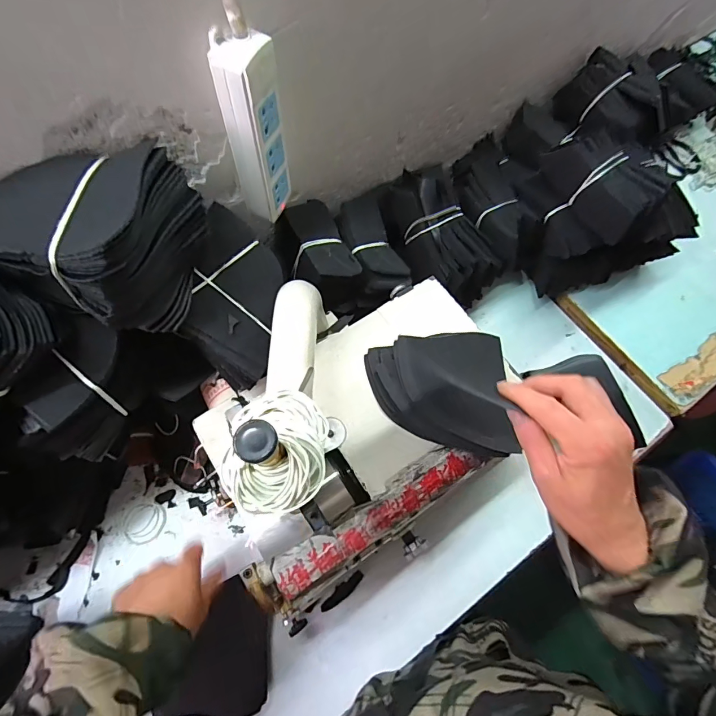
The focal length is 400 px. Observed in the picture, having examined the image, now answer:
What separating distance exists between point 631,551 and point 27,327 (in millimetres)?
472

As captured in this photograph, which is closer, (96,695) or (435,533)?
(96,695)

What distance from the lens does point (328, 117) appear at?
0.471 metres

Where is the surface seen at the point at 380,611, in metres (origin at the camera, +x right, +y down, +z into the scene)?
(0.028, 0.311, 0.491)

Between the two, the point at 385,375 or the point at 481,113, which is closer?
the point at 385,375

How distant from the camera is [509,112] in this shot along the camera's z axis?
0.673 meters

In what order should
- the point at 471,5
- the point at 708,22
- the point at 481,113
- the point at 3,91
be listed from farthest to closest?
the point at 708,22 → the point at 481,113 → the point at 471,5 → the point at 3,91

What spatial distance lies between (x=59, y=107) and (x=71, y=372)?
20.9 centimetres

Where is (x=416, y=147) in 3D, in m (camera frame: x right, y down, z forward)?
(0.088, -0.317, 0.602)

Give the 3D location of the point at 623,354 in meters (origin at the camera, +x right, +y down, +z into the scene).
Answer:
(0.410, -0.005, 0.616)

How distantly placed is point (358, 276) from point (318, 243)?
0.071 m

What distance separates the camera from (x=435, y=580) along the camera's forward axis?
0.508m

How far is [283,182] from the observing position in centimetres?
43.9

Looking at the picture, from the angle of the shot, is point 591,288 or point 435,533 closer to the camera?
point 435,533

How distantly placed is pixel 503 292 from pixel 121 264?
0.559m

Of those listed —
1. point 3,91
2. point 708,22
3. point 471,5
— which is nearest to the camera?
point 3,91

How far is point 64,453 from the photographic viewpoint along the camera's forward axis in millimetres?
376

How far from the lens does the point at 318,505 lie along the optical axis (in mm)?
407

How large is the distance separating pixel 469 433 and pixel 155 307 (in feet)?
1.064

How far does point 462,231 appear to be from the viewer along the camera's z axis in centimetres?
56.0

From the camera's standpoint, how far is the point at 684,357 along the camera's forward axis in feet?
2.015

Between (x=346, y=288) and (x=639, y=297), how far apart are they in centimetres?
48.8

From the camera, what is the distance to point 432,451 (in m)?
0.431
